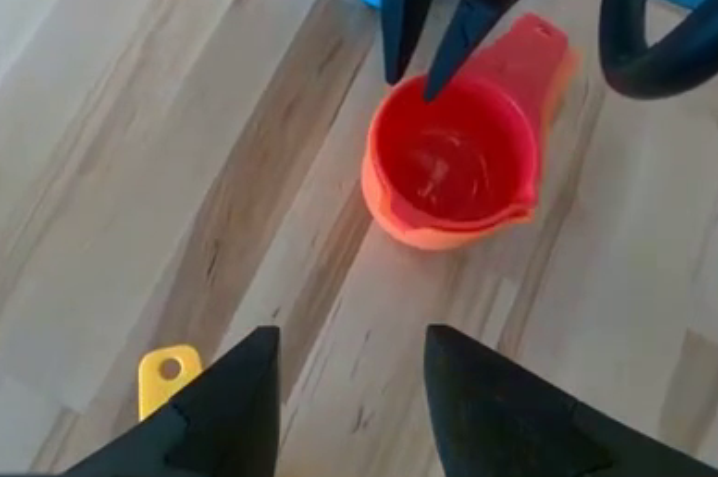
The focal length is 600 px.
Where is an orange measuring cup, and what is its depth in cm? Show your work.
Position in the image: (452, 159)
Opposite edges: (368, 204), (559, 98)
Size in the image = √((559 − 368)² + (204 − 98)²) = 218 px
True size ≈ 11.2 cm
Distance from the camera = focal length × true size / size in the image = 600 × 11.2 / 218 = 30.8 cm
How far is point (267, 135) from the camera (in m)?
0.342
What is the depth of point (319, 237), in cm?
33.0
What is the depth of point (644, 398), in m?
0.320
